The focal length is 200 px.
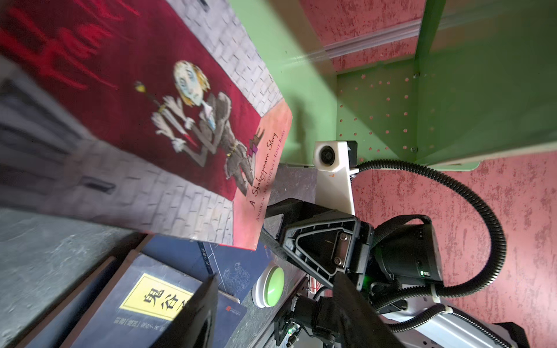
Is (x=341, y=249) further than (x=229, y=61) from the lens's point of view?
Yes

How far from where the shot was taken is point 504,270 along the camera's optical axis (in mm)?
573

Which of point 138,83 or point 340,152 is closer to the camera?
point 138,83

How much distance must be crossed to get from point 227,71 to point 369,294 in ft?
0.977

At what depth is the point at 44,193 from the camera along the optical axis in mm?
63

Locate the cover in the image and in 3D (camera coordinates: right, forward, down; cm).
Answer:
(134, 105), at (-6.3, 8.5, -2.8)

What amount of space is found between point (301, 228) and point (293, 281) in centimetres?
47.6

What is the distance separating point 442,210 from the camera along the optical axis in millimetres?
631

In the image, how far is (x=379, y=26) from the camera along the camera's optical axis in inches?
24.84

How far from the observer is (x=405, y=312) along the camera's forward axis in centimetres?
27.5

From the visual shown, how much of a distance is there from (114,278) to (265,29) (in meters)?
0.256

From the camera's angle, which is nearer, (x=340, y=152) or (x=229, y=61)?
(x=229, y=61)

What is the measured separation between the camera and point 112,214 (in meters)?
0.078

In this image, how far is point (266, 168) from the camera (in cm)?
17.5

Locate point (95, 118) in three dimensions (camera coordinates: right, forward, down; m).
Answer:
(-0.070, 0.074, -0.020)

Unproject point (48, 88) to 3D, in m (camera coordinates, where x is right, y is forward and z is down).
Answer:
(-0.075, 0.063, -0.026)

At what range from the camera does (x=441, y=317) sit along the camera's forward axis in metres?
0.287

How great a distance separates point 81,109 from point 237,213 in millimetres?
97
